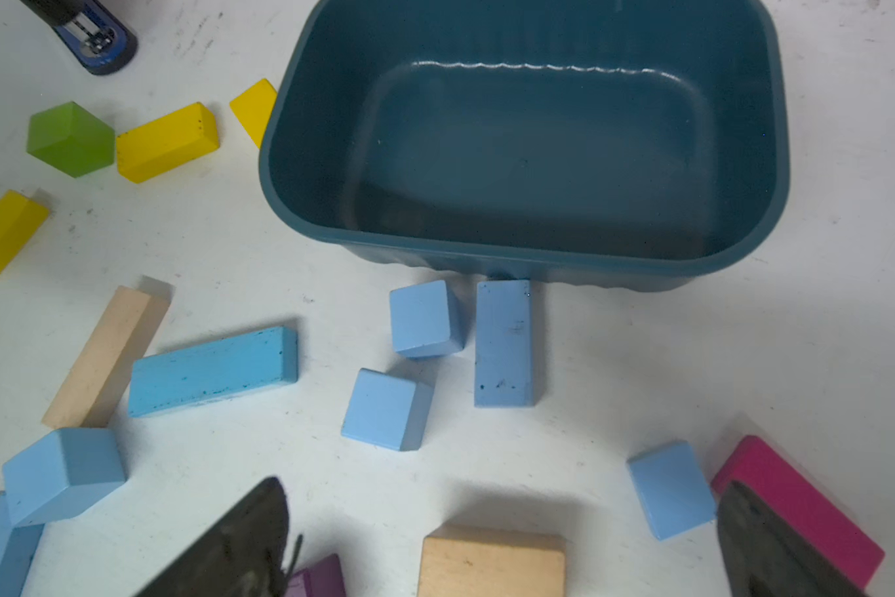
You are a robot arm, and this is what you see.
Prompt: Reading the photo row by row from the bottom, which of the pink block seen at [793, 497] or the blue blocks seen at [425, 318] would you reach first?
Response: the pink block

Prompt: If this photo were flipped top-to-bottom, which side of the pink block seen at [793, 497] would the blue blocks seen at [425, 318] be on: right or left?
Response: left

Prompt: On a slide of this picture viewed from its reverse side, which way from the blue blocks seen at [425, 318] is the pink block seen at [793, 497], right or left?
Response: left

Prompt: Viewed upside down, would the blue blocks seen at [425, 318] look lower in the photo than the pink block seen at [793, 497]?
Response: yes

